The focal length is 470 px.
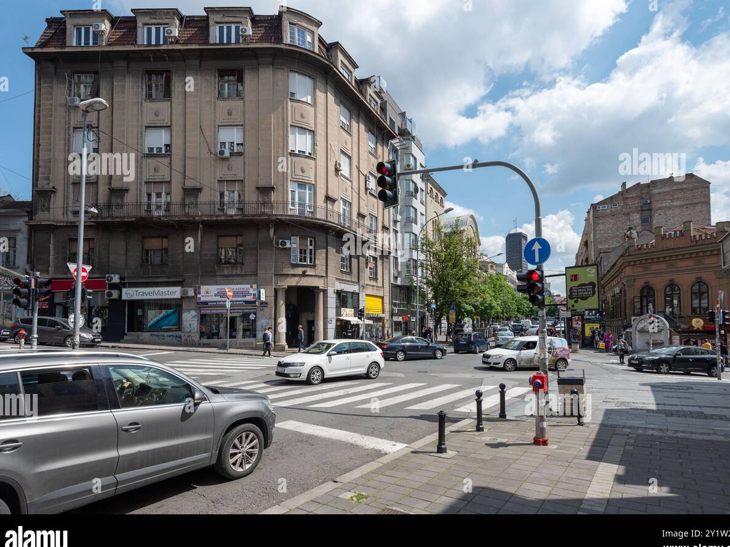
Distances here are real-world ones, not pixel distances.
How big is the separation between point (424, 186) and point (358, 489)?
5426 centimetres

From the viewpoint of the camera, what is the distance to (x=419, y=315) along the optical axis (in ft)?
172

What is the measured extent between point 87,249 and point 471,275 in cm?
3155

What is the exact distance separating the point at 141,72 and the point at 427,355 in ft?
87.1

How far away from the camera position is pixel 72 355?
4708 millimetres

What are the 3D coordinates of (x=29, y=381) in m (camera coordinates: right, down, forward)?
(-2.95, 0.95, 4.21)

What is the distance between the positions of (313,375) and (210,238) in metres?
18.9

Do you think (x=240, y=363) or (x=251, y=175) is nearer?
(x=240, y=363)

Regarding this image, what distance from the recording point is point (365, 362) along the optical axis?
1680 cm

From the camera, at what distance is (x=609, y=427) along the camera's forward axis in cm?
882

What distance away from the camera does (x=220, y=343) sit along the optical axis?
3011 centimetres

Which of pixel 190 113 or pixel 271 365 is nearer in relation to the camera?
pixel 271 365

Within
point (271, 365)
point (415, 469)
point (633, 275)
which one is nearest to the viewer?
point (415, 469)

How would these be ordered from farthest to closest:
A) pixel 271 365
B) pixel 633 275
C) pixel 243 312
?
pixel 633 275, pixel 243 312, pixel 271 365

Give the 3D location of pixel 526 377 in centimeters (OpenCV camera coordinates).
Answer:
(634, 407, 1829)

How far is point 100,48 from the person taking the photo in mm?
31313

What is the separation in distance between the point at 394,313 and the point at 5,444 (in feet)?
145

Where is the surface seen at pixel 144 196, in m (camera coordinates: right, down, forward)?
(-14.49, -5.07, 31.43)

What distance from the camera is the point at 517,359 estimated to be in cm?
2094

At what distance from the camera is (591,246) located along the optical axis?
7468cm

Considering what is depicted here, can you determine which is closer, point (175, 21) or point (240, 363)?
point (240, 363)

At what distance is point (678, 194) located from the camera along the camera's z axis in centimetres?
5626

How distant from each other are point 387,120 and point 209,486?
4682 cm
